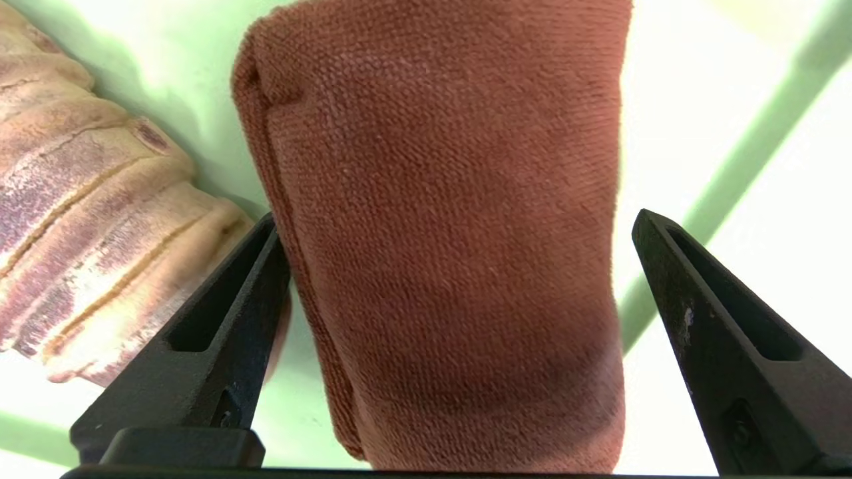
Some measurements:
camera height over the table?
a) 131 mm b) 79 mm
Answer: a
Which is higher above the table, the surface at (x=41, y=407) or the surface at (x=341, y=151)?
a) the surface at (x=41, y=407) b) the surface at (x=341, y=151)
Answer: b
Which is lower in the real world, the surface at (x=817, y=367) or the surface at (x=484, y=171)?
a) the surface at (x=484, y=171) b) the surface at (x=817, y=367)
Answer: a
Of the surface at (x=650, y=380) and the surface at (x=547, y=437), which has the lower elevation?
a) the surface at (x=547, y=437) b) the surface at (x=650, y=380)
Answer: b
